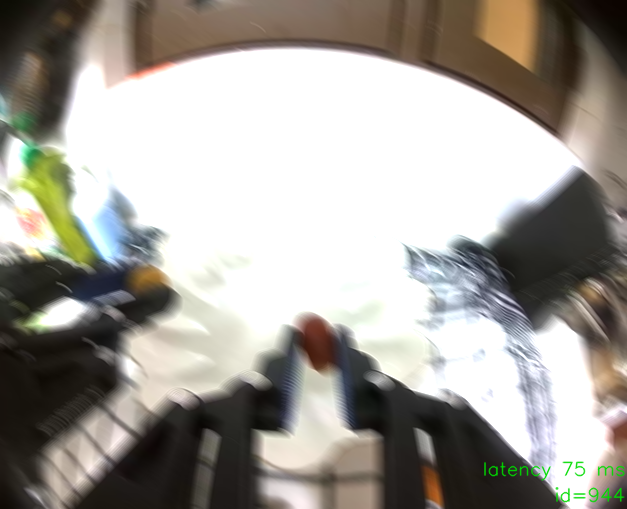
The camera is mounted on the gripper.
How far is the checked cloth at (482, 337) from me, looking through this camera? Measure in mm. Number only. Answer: 248
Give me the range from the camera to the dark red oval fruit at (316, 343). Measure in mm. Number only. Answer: 114
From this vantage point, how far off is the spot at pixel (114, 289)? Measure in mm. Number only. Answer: 110
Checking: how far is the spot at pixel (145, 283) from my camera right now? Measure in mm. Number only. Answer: 117
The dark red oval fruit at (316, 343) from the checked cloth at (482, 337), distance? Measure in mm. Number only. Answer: 255
